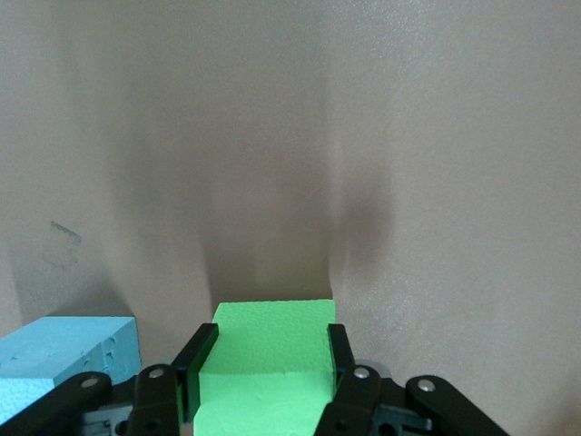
How far off is the surface at (34, 224) from whoever took this picture? No need to be exact. Tell me briefly.
Answer:
Depth: 20 cm.
Which lies at the greater depth: the surface at (423, 55) or the surface at (86, 135)? Tell me briefly.
Answer:
I'd go with the surface at (86, 135).
Work out how far the surface at (501, 211) is from the camera's viewpoint. No need to be exact. Tell me briefly.
Answer:
Roughly 17 cm from the viewpoint.
How far back from the lens is the surface at (197, 130)? No need to be exact. Tell me briefly.
Answer:
Maybe 18 cm.
What distance is the surface at (146, 134) from the camera at? No need to be exact. Tell me briefly.
Answer:
The camera is 18 cm from the surface at (146, 134).
The surface at (86, 135) to the surface at (146, 134), how far? No need to be exact. Tell me briefly.
Answer:
Best guess: 3 cm.
